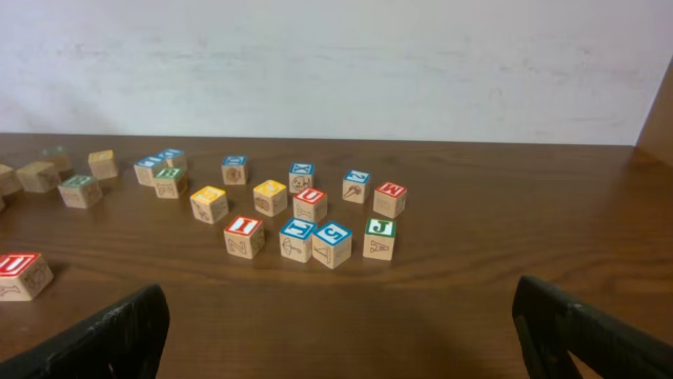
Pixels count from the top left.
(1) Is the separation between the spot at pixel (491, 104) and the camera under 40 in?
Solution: yes
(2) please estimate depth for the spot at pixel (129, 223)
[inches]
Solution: 15.6
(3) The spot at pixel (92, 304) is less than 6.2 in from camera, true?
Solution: no
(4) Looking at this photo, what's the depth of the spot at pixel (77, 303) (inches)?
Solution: 11.7
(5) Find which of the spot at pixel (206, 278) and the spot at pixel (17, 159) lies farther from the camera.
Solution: spot at pixel (17, 159)
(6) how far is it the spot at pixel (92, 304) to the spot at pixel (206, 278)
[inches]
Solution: 3.8
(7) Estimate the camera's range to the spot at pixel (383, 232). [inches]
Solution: 13.4
